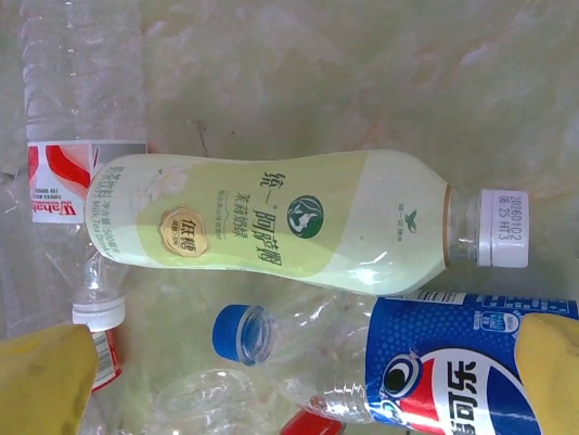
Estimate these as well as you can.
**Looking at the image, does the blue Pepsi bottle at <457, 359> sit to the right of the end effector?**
yes

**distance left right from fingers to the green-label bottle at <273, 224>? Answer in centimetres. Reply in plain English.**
Just about 1.2 centimetres left.

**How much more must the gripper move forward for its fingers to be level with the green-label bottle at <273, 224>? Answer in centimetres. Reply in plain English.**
Roughly 8.6 centimetres.

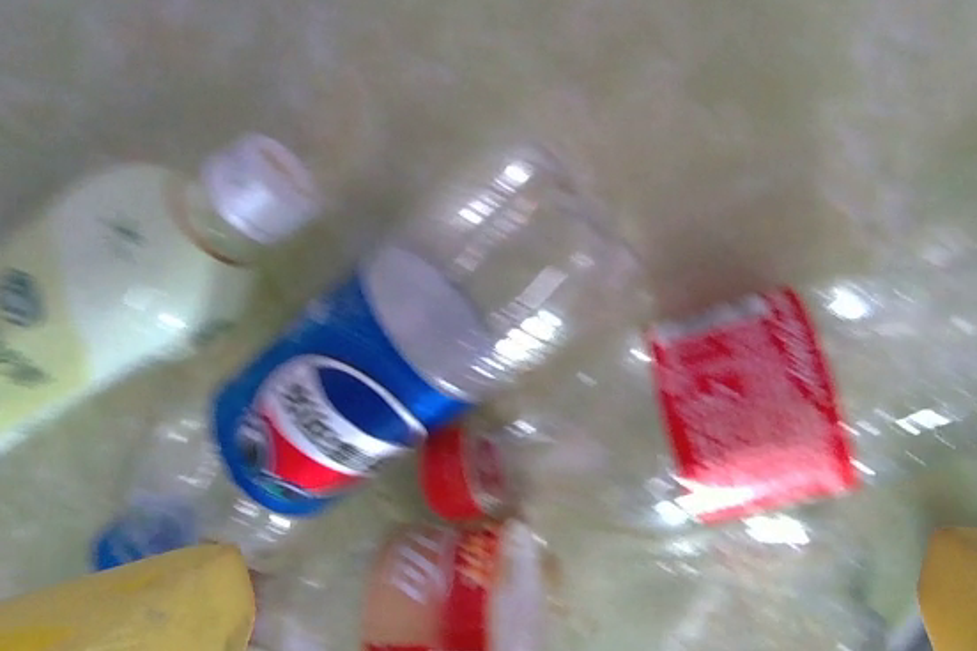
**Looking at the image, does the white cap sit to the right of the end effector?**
no

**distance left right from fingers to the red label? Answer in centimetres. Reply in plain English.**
Just about 4.6 centimetres right.

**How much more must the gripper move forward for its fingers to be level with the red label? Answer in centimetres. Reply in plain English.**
Roughly 8.6 centimetres.

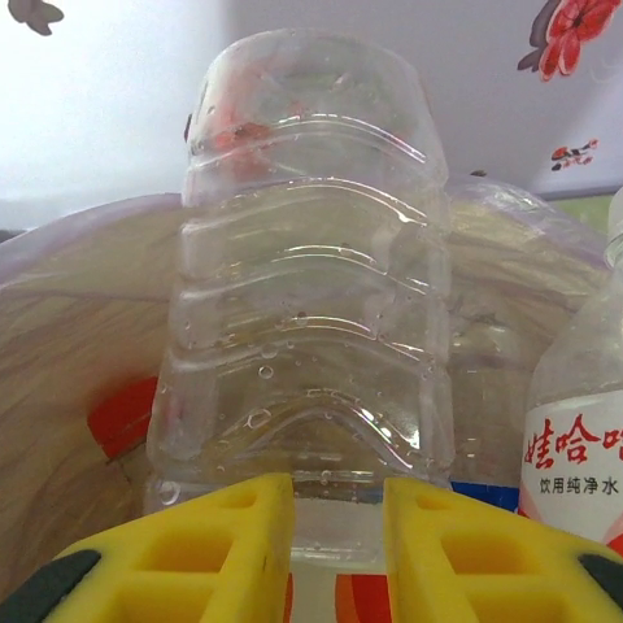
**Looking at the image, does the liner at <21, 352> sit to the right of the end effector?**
no

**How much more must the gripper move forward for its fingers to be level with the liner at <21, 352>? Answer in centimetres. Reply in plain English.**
Roughly 5.0 centimetres.

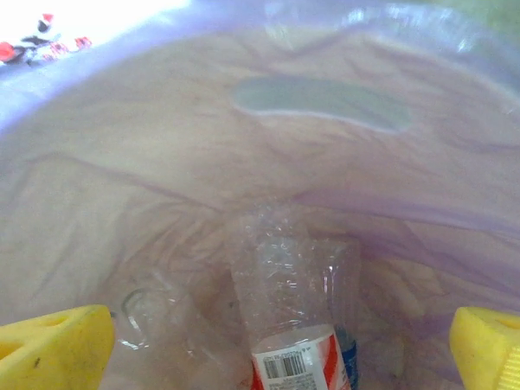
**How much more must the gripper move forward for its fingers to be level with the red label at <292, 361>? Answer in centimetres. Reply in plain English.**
Roughly 7.5 centimetres.

